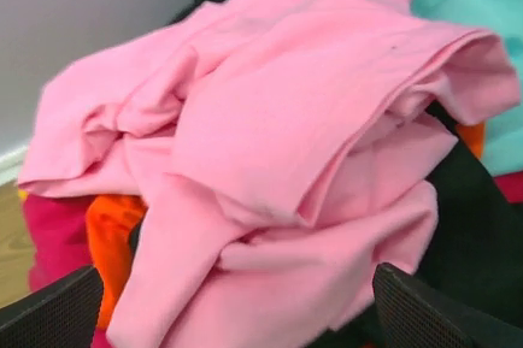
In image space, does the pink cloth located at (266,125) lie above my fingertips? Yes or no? Yes.
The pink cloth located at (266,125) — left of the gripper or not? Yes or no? No.
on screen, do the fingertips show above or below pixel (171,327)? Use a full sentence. The fingertips appear above pixel (171,327) in the frame.
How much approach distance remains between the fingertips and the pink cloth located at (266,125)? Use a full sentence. In the pointing direction, the distance still to close between the jaws and the pink cloth located at (266,125) is 3.3 inches.
